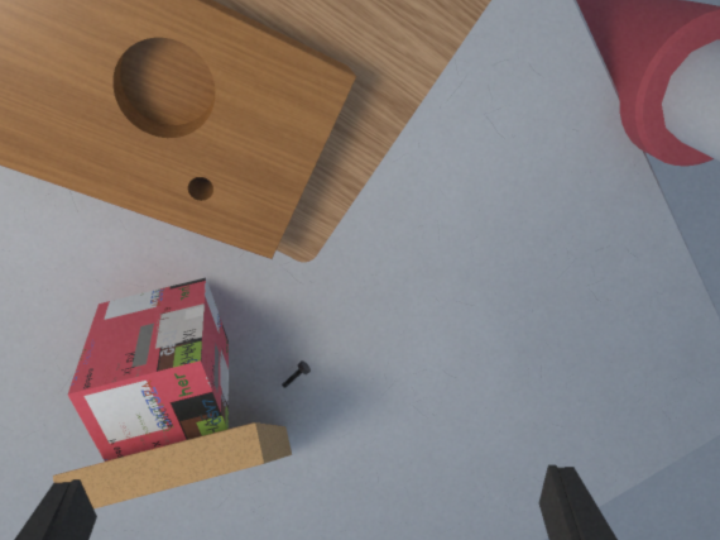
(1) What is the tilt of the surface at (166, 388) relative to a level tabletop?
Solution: 0 deg.
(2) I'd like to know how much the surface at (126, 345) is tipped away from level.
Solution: 90 deg.
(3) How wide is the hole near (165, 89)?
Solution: 48 millimetres.
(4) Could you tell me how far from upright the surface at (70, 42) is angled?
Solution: 90 deg.
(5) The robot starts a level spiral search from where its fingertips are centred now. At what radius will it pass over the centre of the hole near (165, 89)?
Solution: 56 millimetres.
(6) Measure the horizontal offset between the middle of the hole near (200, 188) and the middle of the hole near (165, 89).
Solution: 53 millimetres.
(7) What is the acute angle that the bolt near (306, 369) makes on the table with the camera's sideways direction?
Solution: 43 deg.
